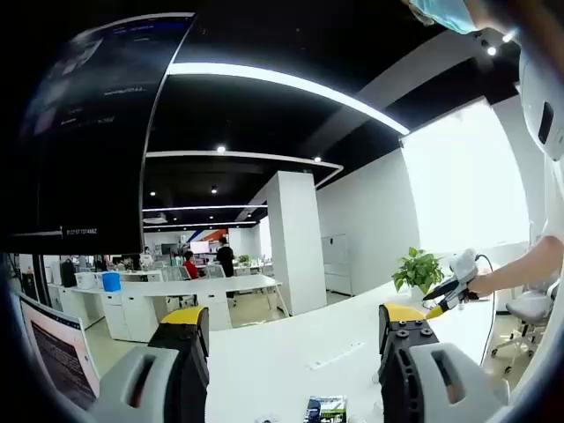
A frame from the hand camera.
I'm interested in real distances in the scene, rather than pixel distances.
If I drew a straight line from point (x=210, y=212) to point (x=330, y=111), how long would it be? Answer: around 467 cm
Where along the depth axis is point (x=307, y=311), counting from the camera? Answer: around 292 cm
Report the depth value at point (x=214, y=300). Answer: around 209 cm
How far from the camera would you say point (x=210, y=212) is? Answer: around 543 cm
